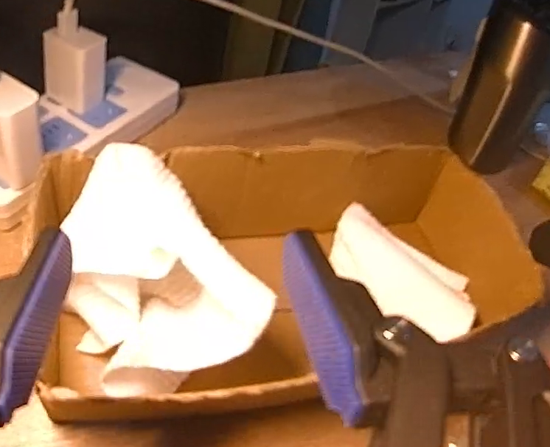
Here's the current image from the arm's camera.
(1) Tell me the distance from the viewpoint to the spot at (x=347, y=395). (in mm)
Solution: ~80 millimetres
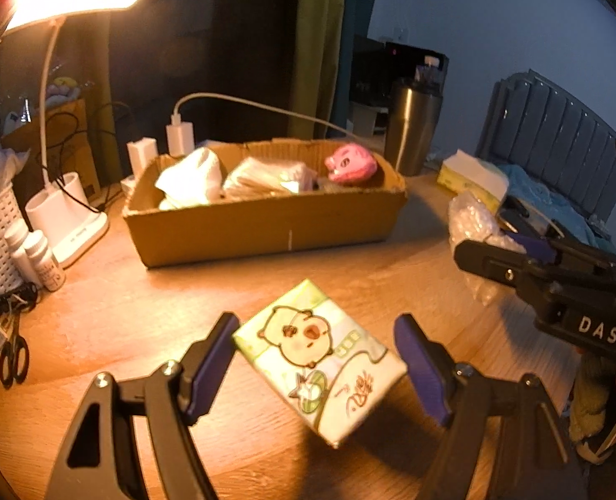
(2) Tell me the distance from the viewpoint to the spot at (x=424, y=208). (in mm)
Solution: ~333 millimetres
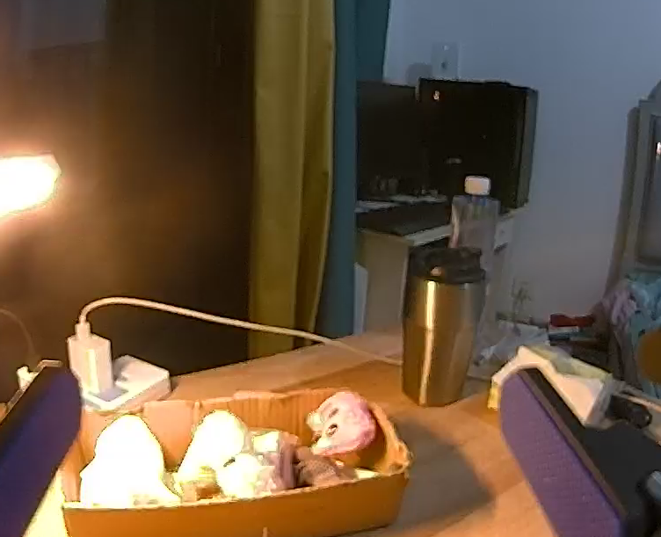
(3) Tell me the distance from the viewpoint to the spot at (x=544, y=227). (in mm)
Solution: ~2150 millimetres
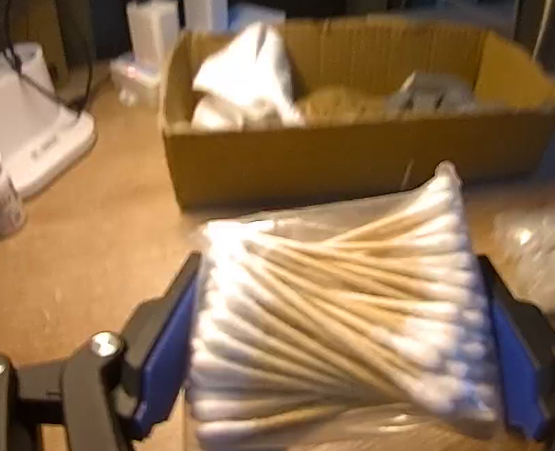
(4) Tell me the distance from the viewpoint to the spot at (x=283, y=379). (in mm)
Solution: ~87 millimetres
